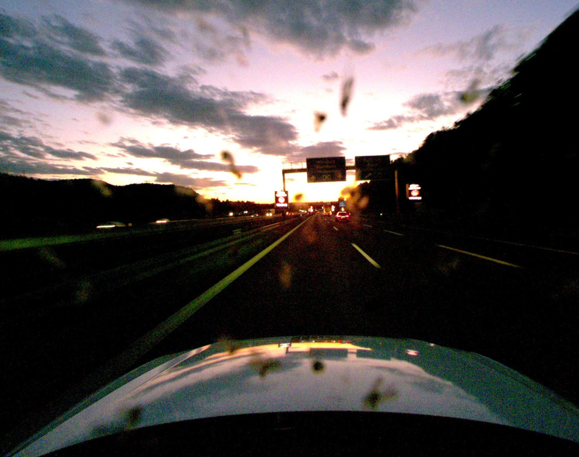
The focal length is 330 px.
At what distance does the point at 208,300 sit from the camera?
6.10m

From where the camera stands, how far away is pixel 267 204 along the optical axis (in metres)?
43.3

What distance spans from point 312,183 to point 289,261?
121 feet

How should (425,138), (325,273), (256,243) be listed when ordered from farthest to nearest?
(425,138)
(256,243)
(325,273)

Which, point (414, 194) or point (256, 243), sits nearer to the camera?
point (256, 243)

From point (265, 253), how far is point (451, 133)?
37.2m

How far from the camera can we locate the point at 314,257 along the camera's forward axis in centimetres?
1107

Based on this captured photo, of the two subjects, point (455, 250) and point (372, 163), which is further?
point (372, 163)

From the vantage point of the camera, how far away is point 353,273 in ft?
26.7

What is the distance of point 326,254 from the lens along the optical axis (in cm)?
1202

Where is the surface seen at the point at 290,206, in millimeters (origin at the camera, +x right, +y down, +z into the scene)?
(137, -2802, 43050)

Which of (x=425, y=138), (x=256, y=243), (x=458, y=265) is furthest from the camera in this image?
(x=425, y=138)

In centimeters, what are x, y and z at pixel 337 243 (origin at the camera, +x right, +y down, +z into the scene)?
(233, 71, 1601)

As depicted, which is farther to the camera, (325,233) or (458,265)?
(325,233)

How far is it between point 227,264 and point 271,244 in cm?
630

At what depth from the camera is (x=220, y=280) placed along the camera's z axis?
303 inches

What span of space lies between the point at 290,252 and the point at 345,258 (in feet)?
9.32

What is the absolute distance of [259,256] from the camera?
38.3 feet

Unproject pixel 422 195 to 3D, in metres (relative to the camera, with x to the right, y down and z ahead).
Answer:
(16.91, -4.14, 41.07)

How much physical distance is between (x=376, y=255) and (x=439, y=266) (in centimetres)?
275

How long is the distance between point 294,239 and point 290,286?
1160cm

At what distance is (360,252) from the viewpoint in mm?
12178

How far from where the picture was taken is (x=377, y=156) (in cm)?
4530
